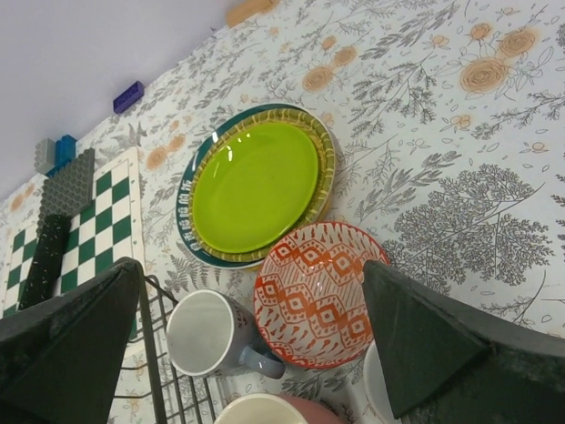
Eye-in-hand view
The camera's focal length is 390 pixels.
Right or left: which way would the dish rack seen at (185, 407) need to move to be horizontally centred in the frame?
right
In the photo, does the red-patterned bowl seen at (311, 316) lie right or left of the mug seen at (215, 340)?
right
Measured from the dish rack seen at (185, 407), is the lime-green plate seen at (255, 188) up or down in the camera frame?
up
Assuming the mug stays put, should the lime-green plate seen at (255, 188) be carried down or up in the picture to reach it?
down
